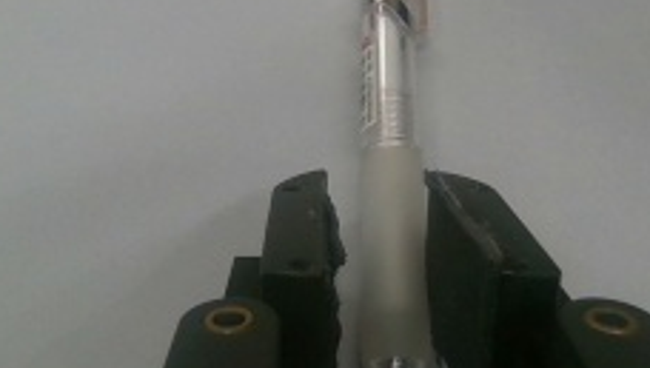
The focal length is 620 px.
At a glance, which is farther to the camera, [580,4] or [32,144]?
[580,4]

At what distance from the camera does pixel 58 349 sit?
4.01 inches

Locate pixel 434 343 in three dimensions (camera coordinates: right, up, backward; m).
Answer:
(0.016, -0.023, -0.089)

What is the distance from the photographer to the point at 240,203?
0.118m

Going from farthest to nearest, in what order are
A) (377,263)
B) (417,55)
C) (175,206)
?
(417,55) > (175,206) > (377,263)

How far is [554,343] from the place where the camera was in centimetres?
7.0

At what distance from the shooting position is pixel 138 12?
145 mm

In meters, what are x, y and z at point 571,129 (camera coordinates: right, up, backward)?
(0.051, 0.011, -0.129)

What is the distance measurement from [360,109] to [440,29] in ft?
0.100

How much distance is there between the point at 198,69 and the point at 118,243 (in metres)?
0.044

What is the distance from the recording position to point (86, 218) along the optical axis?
0.115 metres

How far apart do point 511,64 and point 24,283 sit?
108mm

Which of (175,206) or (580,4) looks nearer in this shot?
(175,206)

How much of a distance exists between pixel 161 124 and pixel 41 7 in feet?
0.156

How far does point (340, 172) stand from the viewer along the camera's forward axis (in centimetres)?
12.2

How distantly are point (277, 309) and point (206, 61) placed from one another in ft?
0.258

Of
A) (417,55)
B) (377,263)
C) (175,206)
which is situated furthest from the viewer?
(417,55)

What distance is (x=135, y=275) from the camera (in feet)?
0.359

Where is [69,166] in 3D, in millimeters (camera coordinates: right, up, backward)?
(-50, 3, -122)

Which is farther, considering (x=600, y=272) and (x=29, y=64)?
(x=29, y=64)

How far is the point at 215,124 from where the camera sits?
5.02 inches

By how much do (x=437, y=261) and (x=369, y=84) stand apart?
0.048 m

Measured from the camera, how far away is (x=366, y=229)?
0.096 metres
